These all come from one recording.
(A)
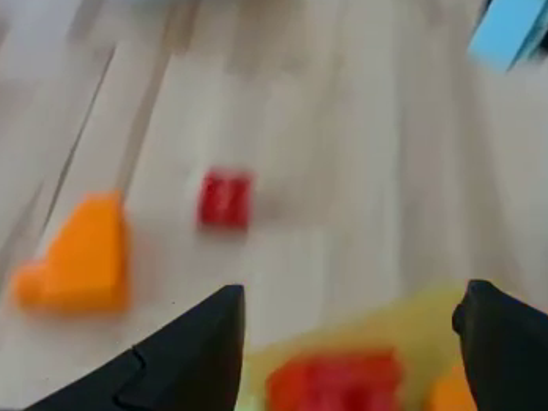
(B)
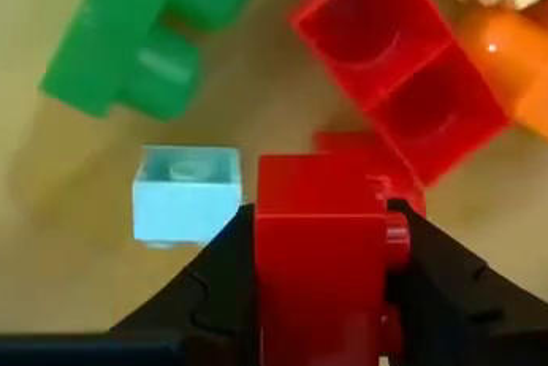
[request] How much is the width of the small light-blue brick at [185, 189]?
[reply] 3.3 cm
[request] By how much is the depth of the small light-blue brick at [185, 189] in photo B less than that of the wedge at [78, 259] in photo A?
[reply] 11.8 cm
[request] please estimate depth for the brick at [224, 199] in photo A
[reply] 31.3 cm
